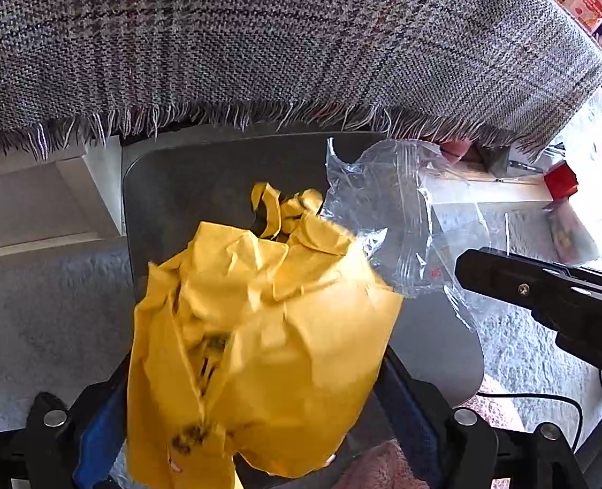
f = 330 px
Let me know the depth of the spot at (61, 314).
12.3 inches.
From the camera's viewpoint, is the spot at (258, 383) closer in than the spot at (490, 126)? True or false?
True.
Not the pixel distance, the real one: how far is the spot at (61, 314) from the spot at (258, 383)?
14.5 inches.
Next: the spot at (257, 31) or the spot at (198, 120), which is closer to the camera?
The spot at (257, 31).
